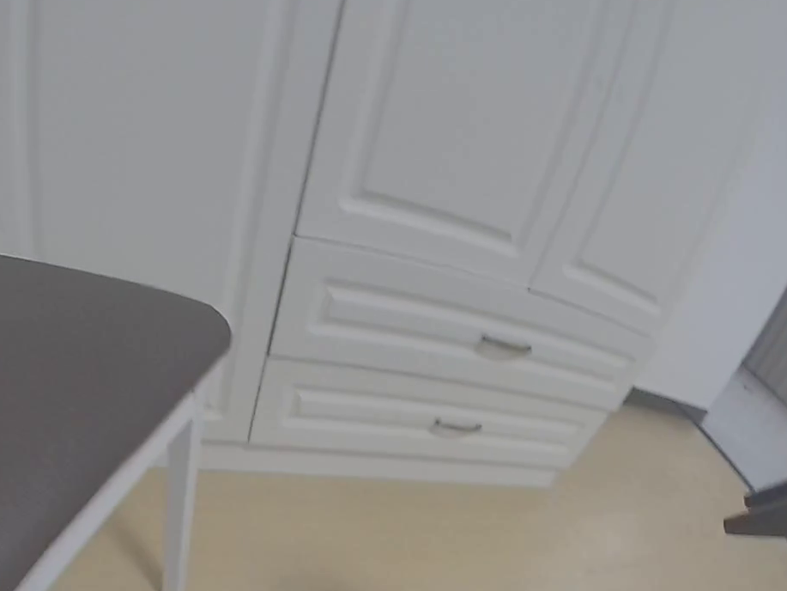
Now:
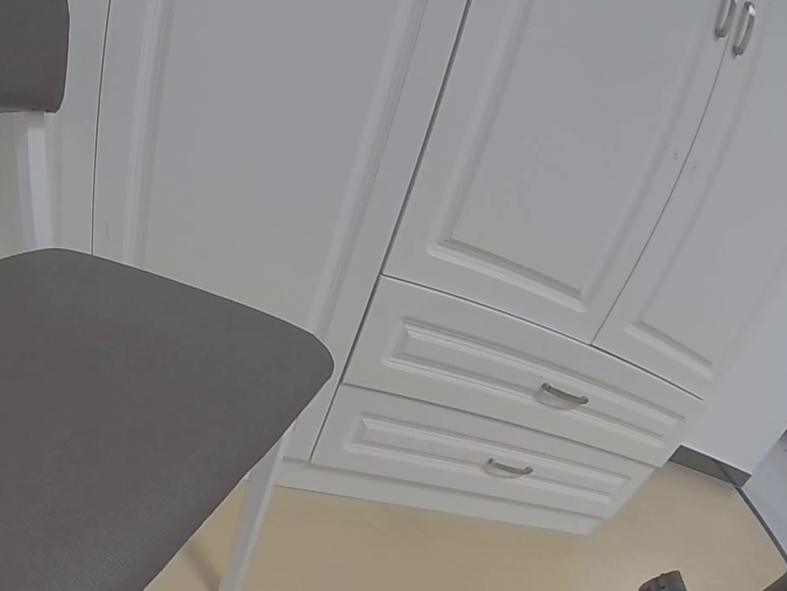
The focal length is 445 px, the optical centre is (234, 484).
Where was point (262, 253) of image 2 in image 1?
[164, 229]
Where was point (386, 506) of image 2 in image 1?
[335, 479]
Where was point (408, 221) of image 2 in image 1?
[316, 177]
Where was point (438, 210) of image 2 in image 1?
[348, 162]
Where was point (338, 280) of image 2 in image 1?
[249, 248]
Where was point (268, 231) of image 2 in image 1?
[167, 204]
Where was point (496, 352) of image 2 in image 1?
[428, 307]
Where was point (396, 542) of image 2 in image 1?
[347, 515]
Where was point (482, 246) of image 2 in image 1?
[400, 195]
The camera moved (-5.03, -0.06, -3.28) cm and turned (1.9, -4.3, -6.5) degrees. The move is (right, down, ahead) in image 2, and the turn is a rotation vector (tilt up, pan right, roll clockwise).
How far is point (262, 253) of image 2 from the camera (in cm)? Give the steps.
Match in image 1: (164, 229)
Lens distortion: too large to triangulate
Depth by eye ≈ 56.1 cm
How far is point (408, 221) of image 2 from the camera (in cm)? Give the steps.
Match in image 1: (316, 177)
Lens distortion: too large to triangulate
Depth by eye ≈ 51.2 cm
